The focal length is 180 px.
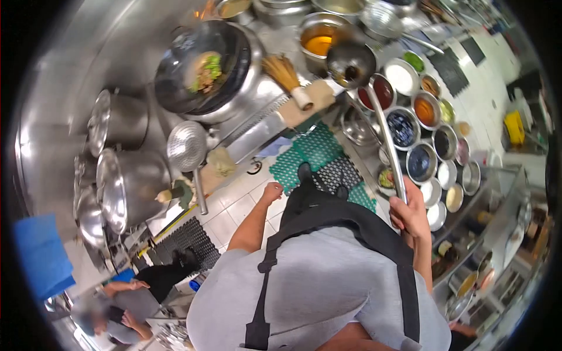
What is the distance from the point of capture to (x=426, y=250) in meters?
0.273

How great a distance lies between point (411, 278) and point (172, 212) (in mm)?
957

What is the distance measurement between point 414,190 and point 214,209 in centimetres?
146.5

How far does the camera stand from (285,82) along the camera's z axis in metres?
0.596

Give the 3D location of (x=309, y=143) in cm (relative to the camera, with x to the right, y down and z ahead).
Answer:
(17.9, -23.6, 133.2)

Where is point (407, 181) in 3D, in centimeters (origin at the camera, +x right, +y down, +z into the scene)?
(25.4, 1.4, 31.4)

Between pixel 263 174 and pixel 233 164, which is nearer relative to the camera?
pixel 233 164

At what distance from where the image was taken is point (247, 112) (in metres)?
0.797

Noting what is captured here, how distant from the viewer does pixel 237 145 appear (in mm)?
661

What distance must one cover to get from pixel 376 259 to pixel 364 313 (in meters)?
0.103

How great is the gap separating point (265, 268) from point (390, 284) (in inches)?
7.33

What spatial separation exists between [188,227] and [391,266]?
69.42 inches

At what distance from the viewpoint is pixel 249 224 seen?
1.677 ft

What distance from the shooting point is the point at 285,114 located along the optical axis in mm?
693

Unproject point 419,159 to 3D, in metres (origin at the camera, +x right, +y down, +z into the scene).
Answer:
(0.507, -0.059, 0.539)

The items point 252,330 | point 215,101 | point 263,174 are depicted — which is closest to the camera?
point 252,330

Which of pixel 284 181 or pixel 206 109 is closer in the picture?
pixel 206 109

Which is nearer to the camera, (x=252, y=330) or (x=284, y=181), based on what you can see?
(x=252, y=330)

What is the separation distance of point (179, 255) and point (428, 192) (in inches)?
82.61

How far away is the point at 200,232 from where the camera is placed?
4.992 ft

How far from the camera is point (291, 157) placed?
1.383 m

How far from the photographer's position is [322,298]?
17.8cm

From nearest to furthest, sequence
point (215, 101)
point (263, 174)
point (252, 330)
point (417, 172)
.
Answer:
point (252, 330) → point (417, 172) → point (215, 101) → point (263, 174)
